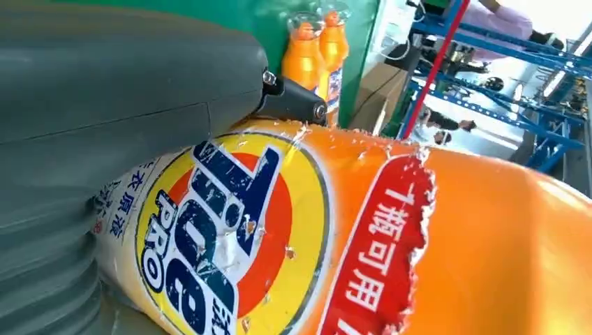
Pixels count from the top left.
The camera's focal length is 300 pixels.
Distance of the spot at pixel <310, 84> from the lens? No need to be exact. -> 52 centimeters.
